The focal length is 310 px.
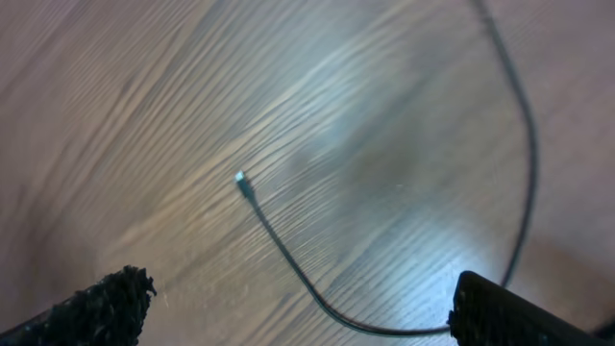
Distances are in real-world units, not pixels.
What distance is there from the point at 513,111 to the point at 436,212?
11.6cm

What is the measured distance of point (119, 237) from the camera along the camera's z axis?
13.83 inches

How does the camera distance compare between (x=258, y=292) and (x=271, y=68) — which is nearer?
(x=271, y=68)

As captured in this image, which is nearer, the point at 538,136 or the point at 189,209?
the point at 538,136

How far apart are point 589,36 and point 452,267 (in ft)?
0.79

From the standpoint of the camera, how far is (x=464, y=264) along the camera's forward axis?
1.008 ft

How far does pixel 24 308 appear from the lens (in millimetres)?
379

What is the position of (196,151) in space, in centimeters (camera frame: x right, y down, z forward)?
(-11.4, -2.2, 32.7)

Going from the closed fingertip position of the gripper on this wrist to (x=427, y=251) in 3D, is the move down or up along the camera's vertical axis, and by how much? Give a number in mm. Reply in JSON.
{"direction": "down", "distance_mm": 44}

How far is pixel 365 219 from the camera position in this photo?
1.030 feet

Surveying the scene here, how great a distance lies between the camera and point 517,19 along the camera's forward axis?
0.901ft

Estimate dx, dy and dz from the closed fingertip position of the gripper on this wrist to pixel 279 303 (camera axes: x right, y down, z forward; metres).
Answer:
(-0.028, 0.107, 0.242)

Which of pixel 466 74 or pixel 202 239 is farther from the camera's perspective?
pixel 202 239

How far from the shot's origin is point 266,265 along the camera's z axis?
0.33 metres

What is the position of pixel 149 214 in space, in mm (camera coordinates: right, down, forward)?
(-171, 47, 343)

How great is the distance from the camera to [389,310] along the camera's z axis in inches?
12.73

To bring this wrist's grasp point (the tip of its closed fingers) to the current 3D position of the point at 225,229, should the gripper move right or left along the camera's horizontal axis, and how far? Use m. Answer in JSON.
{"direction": "left", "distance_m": 0.085}

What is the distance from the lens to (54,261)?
36.6 centimetres

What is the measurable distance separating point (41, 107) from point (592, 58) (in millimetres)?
550

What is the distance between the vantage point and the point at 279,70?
1.003 ft

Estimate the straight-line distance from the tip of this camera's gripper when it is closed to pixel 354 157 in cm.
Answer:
22.4

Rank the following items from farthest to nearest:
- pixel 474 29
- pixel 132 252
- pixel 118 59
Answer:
1. pixel 132 252
2. pixel 118 59
3. pixel 474 29

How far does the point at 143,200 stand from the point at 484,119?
358 mm

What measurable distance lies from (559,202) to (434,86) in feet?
0.53

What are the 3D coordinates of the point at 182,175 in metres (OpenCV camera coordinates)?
(-0.131, 0.004, 0.332)

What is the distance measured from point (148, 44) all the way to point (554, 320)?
1.213 feet

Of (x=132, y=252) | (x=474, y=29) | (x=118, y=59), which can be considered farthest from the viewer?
(x=132, y=252)
